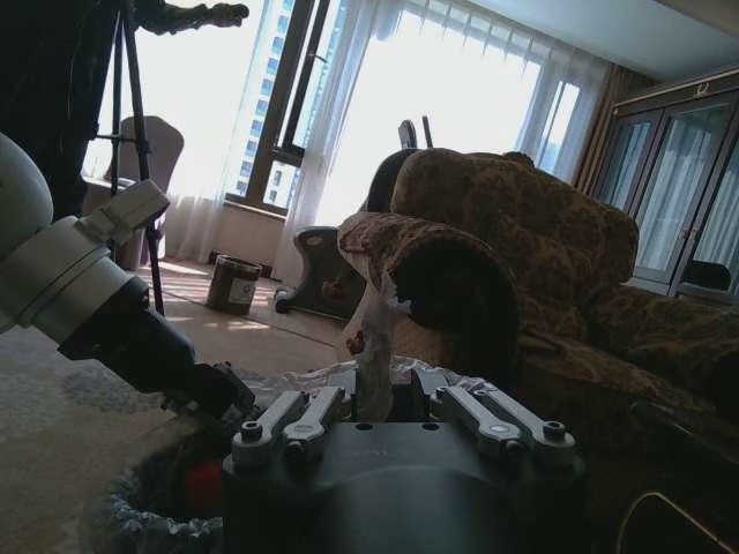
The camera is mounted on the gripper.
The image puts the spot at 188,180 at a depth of 3.2 metres.
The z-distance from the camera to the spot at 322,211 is 3.3 metres.
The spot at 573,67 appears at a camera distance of 3.5 metres.
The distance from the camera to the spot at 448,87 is 3.3 metres.
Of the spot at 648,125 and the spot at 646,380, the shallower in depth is the spot at 646,380.
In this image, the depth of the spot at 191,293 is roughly 2.4 metres.
